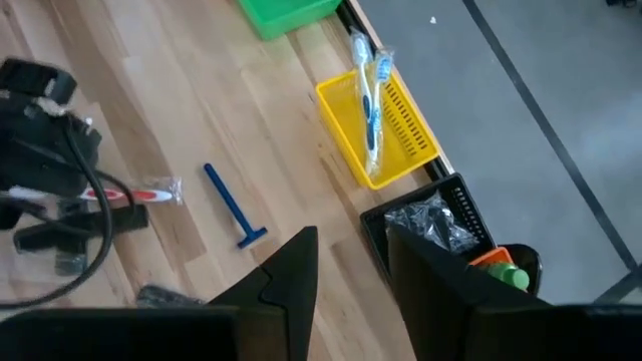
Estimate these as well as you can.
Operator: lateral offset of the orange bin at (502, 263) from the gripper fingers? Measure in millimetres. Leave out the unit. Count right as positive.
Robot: 203
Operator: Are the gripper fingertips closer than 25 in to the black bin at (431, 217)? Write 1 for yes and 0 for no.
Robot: 1
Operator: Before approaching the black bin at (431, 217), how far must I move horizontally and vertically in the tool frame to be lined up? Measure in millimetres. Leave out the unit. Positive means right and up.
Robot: 125, -135
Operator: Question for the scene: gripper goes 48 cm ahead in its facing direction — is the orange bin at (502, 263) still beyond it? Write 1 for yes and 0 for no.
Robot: 0
